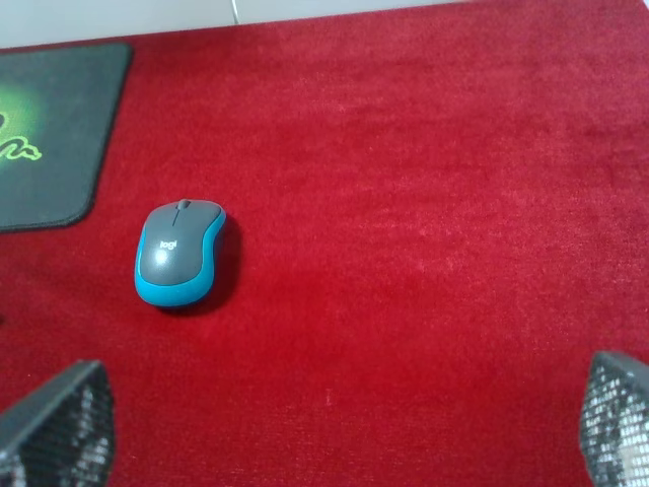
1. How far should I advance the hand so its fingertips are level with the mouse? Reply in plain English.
Ignoring sideways offset, the mouse is ahead of the fingertips along the gripper's pointing direction by 28.9 cm.
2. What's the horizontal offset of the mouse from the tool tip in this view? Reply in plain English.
Laterally, the mouse lies away from the gripper tips by 10.1 cm to the left.
